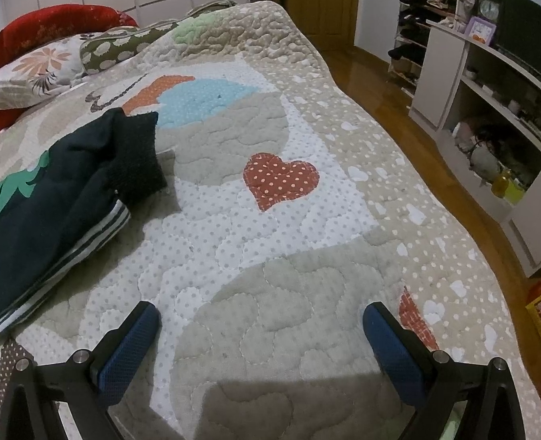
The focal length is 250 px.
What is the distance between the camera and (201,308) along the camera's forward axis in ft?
0.321

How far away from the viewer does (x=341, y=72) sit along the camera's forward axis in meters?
1.746

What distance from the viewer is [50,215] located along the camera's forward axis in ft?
0.283

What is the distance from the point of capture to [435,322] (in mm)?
94

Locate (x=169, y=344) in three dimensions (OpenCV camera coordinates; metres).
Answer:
(-0.042, 0.052, 0.087)

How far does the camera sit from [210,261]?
111 millimetres

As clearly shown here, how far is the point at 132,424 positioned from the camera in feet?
0.204

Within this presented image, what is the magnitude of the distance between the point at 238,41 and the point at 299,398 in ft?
1.293

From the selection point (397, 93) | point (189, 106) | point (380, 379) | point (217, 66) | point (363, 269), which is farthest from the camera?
point (397, 93)

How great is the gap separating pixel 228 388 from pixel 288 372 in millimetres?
24

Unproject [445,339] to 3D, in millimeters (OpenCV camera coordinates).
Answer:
(87, 57, 88)

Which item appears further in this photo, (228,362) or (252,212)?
(252,212)

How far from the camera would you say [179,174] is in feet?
0.476

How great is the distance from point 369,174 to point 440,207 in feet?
0.205

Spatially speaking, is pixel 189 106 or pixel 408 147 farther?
pixel 408 147

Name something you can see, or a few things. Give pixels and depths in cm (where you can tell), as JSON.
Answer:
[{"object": "door", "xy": [316, 0]}, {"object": "pants", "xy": [36, 212]}, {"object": "floral pillow", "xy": [32, 68]}, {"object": "wooden floor", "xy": [397, 100], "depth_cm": 145.7}]

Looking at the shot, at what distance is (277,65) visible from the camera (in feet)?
0.881
